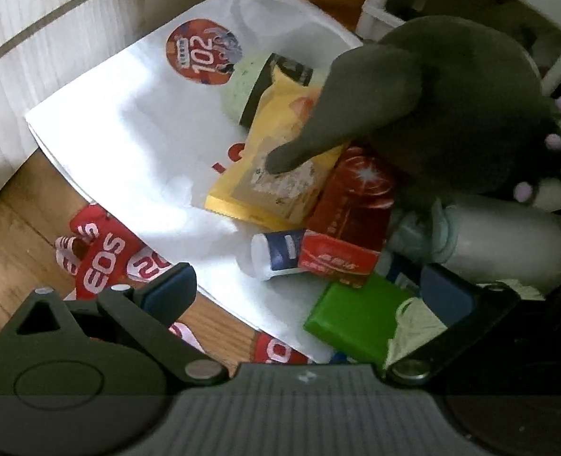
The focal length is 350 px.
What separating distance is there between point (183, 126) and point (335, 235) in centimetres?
17.2

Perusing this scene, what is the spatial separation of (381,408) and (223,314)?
19.1cm

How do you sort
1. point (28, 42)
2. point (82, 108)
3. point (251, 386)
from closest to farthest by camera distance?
point (251, 386)
point (28, 42)
point (82, 108)

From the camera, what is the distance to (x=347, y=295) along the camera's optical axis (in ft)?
0.692

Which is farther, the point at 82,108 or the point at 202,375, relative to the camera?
the point at 82,108

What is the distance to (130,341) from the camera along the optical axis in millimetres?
77

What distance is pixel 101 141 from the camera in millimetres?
262

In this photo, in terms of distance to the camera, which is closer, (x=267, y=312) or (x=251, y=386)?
(x=251, y=386)

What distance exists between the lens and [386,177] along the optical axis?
0.224 metres

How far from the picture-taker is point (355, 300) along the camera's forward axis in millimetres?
210

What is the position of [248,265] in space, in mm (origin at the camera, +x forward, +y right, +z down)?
(252, -23, 27)

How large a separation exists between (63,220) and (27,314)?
0.192m

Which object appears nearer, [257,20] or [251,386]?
[251,386]

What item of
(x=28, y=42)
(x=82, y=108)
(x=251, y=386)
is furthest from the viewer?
(x=82, y=108)

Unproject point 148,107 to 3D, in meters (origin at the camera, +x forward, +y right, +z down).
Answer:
(0.287, -0.119, -0.104)

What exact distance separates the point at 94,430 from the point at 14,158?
284mm

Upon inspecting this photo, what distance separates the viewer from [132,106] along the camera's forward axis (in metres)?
0.281

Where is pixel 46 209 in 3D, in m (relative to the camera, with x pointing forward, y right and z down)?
(0.239, -0.188, -0.011)

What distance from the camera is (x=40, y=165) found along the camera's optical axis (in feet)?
0.831

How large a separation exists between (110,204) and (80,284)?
0.231 feet

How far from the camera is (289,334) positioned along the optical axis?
0.763 feet

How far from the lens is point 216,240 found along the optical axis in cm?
25.6

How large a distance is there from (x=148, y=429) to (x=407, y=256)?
0.732ft
